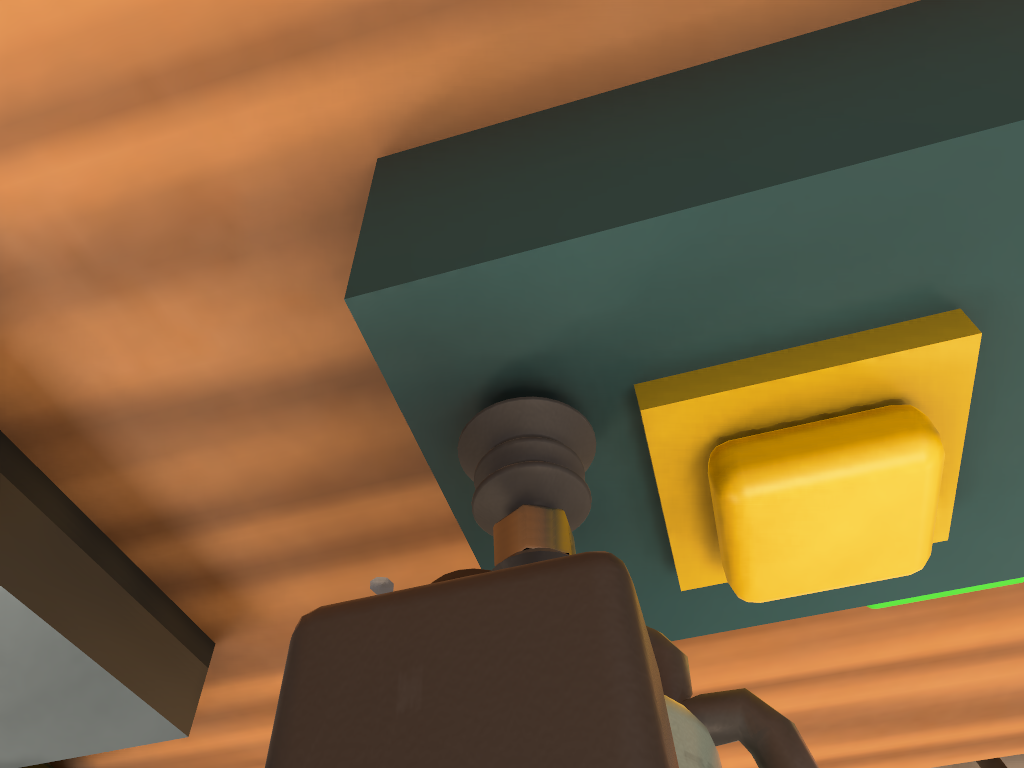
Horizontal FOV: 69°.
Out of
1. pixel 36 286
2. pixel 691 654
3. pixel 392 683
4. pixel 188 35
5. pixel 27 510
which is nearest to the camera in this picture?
pixel 392 683

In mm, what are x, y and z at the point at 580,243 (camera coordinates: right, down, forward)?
(11, -22, 116)

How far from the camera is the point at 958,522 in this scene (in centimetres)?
16.4

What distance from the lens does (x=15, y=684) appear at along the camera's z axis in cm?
22.9

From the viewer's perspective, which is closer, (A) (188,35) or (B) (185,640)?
(A) (188,35)

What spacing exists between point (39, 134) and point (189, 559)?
14.4 cm

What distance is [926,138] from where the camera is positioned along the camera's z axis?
0.358ft

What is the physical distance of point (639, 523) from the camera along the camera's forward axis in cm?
16.0

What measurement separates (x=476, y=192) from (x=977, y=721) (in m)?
0.364

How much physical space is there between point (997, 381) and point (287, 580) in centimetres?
21.7

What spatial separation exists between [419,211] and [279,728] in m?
0.097

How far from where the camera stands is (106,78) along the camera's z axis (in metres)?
0.150

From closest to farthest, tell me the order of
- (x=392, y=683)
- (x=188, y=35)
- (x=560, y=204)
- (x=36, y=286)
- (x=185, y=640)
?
(x=392, y=683)
(x=560, y=204)
(x=188, y=35)
(x=36, y=286)
(x=185, y=640)

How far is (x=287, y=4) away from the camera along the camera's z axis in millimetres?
143

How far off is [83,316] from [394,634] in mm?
160

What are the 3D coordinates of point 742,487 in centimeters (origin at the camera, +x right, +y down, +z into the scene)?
(3.8, 1.7, 12.5)

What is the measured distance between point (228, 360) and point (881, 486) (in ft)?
0.510

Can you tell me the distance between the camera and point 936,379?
0.128 metres

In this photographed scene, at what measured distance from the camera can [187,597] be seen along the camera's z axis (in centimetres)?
26.3

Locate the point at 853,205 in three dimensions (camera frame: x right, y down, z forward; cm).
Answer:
(5.2, -2.7, 11.4)

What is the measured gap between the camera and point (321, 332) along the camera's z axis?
192mm

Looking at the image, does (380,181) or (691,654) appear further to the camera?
(691,654)

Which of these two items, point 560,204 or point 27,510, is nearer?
point 560,204
